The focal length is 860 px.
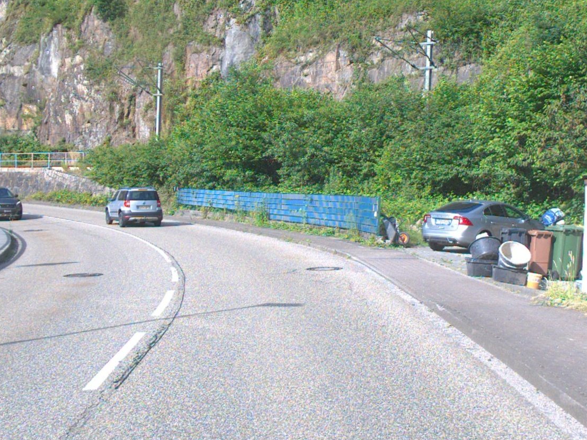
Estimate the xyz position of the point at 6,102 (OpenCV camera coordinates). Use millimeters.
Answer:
(-25744, -9999, 76586)

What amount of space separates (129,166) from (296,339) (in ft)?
142

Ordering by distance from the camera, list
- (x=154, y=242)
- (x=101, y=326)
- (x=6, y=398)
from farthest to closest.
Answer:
(x=154, y=242), (x=101, y=326), (x=6, y=398)

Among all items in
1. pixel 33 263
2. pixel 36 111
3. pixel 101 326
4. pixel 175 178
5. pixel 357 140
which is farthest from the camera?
pixel 36 111

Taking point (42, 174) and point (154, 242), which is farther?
point (42, 174)

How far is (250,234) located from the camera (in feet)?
102

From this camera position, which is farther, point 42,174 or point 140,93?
point 140,93

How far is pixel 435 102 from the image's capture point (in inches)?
1377

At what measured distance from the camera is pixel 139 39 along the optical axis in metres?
68.0

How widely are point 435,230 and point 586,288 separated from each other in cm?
1025

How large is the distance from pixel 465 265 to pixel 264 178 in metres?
23.2

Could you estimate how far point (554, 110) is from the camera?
1027 inches

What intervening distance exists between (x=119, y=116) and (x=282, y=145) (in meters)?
34.7

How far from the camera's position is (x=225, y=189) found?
138 feet

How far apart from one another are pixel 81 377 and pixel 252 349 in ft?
6.15

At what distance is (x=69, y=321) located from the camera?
1117cm

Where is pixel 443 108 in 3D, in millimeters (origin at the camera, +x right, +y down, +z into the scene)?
(6091, -4315, 34611)

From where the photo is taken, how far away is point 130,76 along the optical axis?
6737cm

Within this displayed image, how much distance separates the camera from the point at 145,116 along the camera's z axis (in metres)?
65.6

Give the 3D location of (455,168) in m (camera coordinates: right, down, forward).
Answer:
(6.22, -1.87, 32.73)

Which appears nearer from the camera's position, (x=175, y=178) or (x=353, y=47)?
(x=175, y=178)

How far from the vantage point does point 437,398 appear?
21.8 ft

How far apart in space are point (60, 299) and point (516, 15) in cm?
4038
